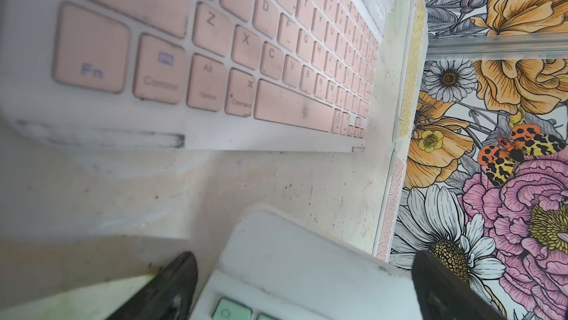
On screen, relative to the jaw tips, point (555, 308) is lower.
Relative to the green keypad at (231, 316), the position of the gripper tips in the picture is higher.
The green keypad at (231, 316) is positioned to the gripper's left.
